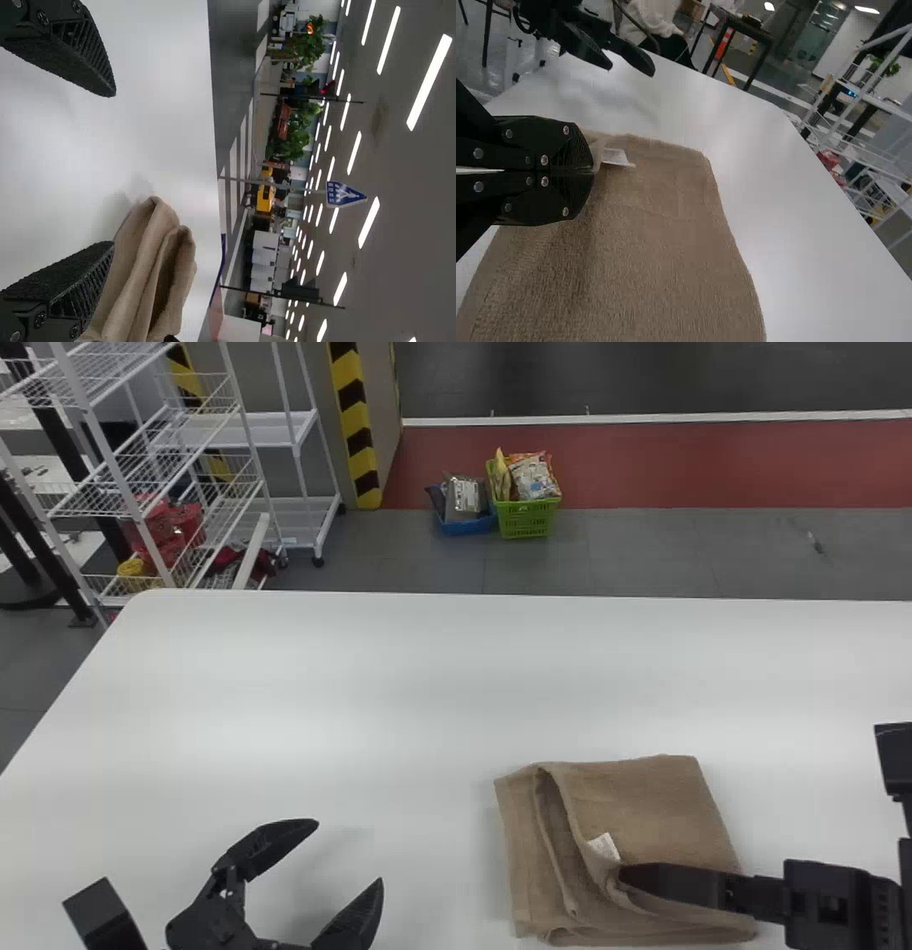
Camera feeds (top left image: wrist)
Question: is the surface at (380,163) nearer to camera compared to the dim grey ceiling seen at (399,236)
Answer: no

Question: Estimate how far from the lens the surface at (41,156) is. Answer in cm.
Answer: 21.8 cm

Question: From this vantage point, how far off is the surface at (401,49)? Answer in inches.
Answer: 189.7 in

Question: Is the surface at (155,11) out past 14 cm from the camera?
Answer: yes

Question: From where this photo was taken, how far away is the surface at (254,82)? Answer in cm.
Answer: 657.8 cm

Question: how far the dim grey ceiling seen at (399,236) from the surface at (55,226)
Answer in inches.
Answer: 186.1 in

